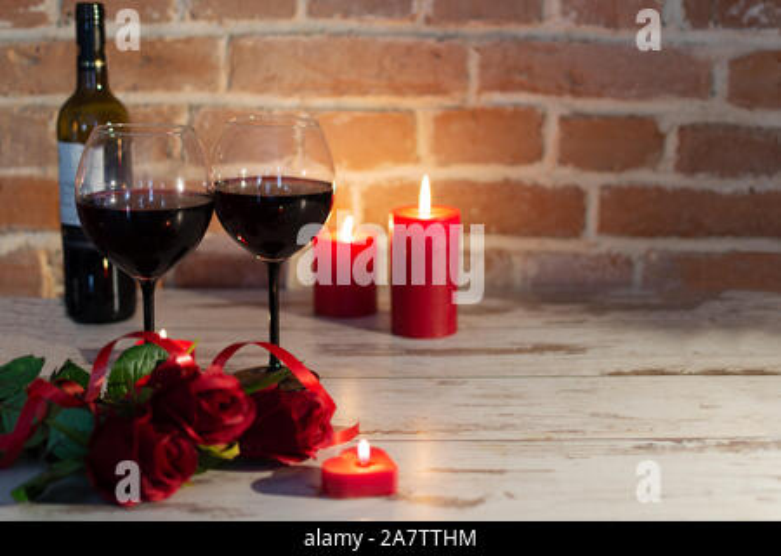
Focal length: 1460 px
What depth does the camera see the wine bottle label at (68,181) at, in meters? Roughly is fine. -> 1.36 m
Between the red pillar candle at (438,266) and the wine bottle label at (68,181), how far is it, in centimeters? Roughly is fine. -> 35 cm
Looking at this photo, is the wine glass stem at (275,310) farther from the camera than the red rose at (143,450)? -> Yep
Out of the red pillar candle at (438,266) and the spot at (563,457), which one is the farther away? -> The red pillar candle at (438,266)
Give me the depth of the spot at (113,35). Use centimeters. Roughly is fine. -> 153 cm
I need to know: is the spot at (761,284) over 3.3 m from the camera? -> Nope
